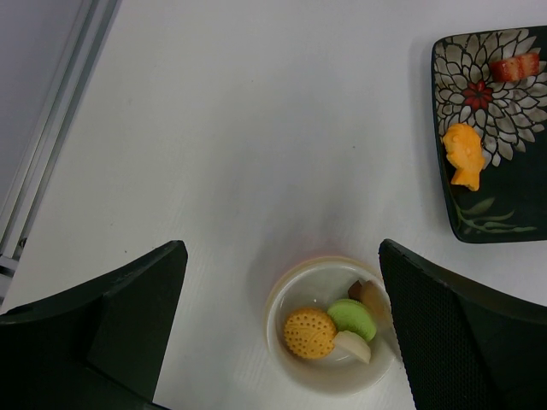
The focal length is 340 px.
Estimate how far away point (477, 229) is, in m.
0.299
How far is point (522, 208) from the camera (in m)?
0.310
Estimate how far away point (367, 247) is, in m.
0.322
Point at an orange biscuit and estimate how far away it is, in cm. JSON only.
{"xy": [309, 334], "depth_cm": 28.8}
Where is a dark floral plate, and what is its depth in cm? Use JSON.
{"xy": [500, 214], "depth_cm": 30.9}
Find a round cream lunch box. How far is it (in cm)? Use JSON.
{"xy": [329, 325], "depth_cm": 28.2}
